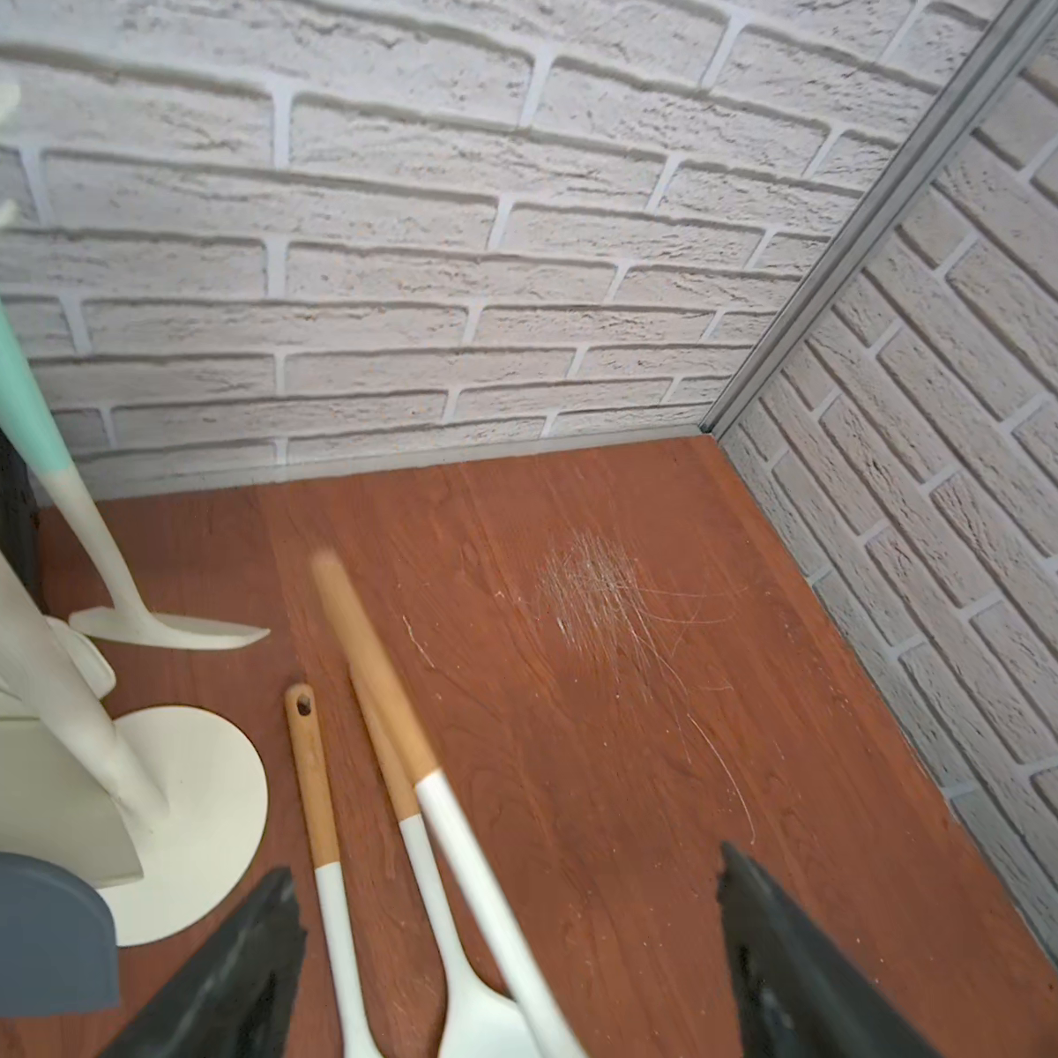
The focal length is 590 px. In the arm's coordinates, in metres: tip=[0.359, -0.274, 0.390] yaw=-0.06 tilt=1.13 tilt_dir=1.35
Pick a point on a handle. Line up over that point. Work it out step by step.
Handle: at (297, 699)
Going straight down, the gripper lands at: (333, 982)
Error right in the image ≈ -0.056 m
Error up in the image ≈ 0.168 m
Image right, in the arm's axes = (cos(yaw), sin(yaw)) = (cos(-0.06), sin(-0.06)) = (0.998, -0.060)
Image up, in the arm's axes = (-sin(yaw), cos(yaw)) = (0.060, 0.998)
Move = error right × image right + error up × image up = -0.056 × (0.998, -0.060) + 0.168 × (0.060, 0.998) = (-0.046, 0.171) m
Target = tip + move = (0.359, -0.274) + (-0.046, 0.171) = (0.313, -0.103) m
Length of the move = √((-0.046)² + 0.171²) = 0.177 m
Lined up before moving (within 0.02 m)? 0.177 ≥ 0.02, so no
